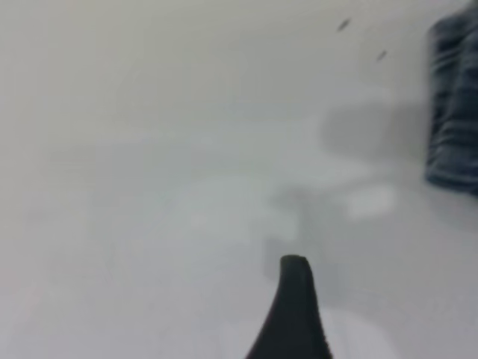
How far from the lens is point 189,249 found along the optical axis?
8.78 inches

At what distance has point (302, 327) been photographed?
0.090 meters

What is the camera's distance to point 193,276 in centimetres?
22.1

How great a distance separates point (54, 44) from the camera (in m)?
0.258

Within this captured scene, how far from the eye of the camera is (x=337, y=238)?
0.206 m

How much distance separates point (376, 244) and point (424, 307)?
0.105ft

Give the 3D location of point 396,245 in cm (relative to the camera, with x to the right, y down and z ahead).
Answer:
(6.6, 2.7, 20.0)

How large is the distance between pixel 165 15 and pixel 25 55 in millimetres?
86

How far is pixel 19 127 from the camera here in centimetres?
25.6

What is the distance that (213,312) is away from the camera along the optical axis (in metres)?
0.217

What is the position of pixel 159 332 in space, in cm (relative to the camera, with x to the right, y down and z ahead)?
(-4.1, 7.1, 22.2)

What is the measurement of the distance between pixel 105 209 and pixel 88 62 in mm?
82

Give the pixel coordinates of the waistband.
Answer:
(454, 105)

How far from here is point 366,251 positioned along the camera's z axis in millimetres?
203

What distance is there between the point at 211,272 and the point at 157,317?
3.5 centimetres
